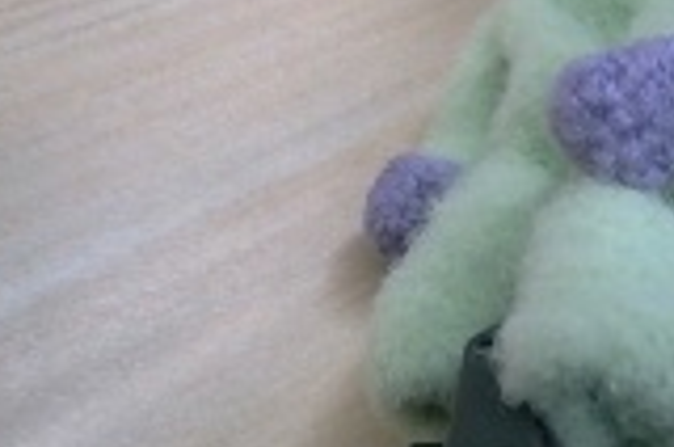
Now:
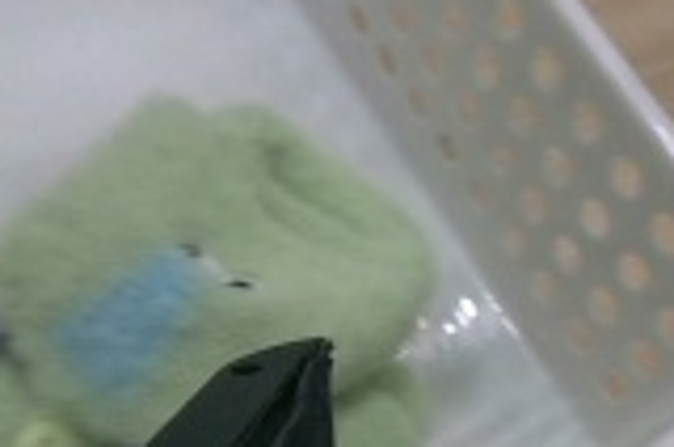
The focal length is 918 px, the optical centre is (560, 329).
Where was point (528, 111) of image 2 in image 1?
out of view
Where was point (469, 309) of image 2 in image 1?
out of view
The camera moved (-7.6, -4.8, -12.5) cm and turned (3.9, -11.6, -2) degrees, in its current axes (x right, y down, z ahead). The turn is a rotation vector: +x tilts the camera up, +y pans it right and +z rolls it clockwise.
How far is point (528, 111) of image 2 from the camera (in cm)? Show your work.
Match in image 1: out of view, so can't triangulate
Depth by eye ≈ 21.0 cm
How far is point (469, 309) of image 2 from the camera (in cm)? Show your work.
Match in image 1: out of view, so can't triangulate
Depth by eye ≈ 24.5 cm
